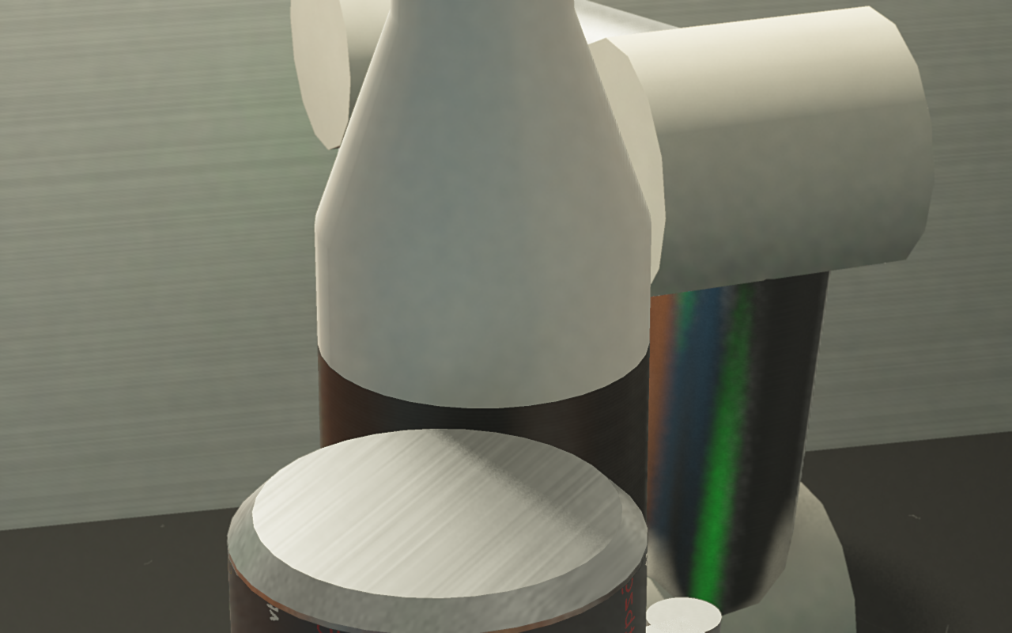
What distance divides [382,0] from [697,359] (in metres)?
0.346

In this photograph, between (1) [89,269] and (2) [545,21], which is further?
(1) [89,269]

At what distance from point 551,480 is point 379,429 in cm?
5.8

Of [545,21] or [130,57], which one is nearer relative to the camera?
[545,21]

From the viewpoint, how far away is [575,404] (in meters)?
0.554

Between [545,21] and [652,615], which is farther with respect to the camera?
[652,615]

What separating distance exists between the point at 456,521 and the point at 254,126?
1.262m

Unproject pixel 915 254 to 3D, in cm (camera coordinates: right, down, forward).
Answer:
(23.9, -3.6, 186.2)

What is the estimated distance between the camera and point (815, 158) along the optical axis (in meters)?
1.174

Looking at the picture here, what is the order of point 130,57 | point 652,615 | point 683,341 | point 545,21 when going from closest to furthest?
point 545,21 < point 652,615 < point 683,341 < point 130,57

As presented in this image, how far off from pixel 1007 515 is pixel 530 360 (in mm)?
1311

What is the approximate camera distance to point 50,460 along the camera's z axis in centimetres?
179.6

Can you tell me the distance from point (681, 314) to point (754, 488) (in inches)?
3.44

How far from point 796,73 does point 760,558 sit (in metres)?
0.217

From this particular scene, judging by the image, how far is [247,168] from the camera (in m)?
1.752

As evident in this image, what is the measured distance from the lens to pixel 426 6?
1.765 ft

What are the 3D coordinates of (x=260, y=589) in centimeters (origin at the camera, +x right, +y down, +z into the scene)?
(-3.7, 4.1, 48.3)

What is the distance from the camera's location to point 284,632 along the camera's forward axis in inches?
18.92

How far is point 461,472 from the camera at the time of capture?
51.1 cm

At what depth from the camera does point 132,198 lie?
68.68 inches

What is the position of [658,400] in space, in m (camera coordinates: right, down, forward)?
(0.060, 0.033, 1.249)

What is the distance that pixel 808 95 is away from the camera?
1.176m

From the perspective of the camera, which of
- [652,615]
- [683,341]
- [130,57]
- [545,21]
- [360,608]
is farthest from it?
[130,57]
